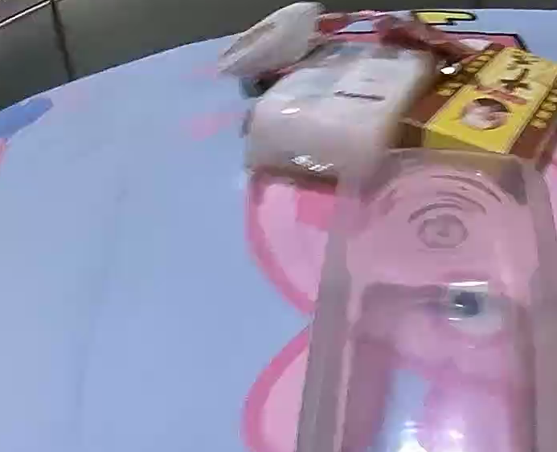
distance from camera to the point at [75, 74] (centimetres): 62
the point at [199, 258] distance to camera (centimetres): 20
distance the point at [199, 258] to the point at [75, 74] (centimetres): 54
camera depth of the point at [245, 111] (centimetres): 29
